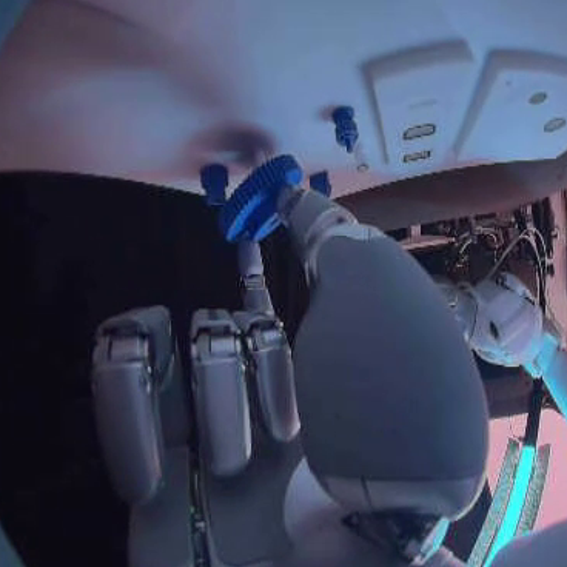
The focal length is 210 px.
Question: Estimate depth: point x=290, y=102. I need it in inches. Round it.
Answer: 4 in

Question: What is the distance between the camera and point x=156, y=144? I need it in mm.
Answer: 103 mm

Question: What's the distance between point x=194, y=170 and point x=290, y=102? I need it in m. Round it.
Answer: 0.09 m

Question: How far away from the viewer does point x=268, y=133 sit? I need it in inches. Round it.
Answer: 5 in

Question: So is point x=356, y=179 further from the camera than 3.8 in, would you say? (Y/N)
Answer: Y

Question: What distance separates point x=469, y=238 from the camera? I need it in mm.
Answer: 930 mm

